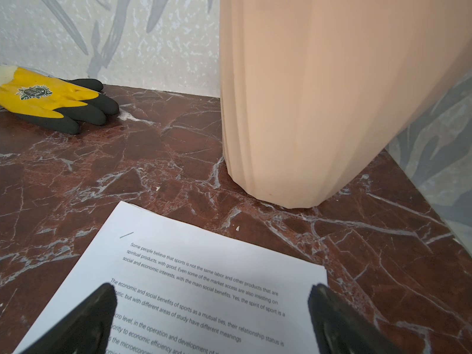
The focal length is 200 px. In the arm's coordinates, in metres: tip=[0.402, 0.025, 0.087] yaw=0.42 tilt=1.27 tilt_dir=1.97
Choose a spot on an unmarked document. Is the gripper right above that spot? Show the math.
Unmarked document: pixel (204, 245)
Where the gripper would land: (206, 331)
Error right in the picture ≈ -0.005 m
Error up in the picture ≈ 0.063 m
Picture right, in the arm's axes = (cos(yaw), sin(yaw)) = (cos(0.42), sin(0.42)) = (0.913, 0.408)
Picture up, in the arm's axes = (-sin(yaw), cos(yaw)) = (-0.408, 0.913)
Move = error right * picture right + error up * picture up = -0.005 * (0.913, 0.408) + 0.063 * (-0.408, 0.913) = (-0.030, 0.055) m
Goal = tip + move = (0.402, 0.025) + (-0.030, 0.055) = (0.372, 0.080) m
Length of the move = sqrt((-0.030)^2 + 0.055^2) = 0.063 m
Lined up (within 0.02 m)? 0.063 >= 0.02, so no
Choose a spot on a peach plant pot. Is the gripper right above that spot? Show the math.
Peach plant pot: pixel (317, 107)
Where the gripper would land: (206, 331)
Error right in the picture ≈ 0.066 m
Error up in the picture ≈ 0.093 m
Picture right, in the arm's axes = (cos(yaw), sin(yaw)) = (cos(0.42), sin(0.42)) = (0.913, 0.408)
Picture up, in the arm's axes = (-sin(yaw), cos(yaw)) = (-0.408, 0.913)
Move = error right * picture right + error up * picture up = 0.066 * (0.913, 0.408) + 0.093 * (-0.408, 0.913) = (0.022, 0.112) m
Goal = tip + move = (0.402, 0.025) + (0.022, 0.112) = (0.424, 0.137) m
Length of the move = sqrt(0.022^2 + 0.112^2) = 0.114 m
Lined up (within 0.02 m)? 0.114 >= 0.02, so no
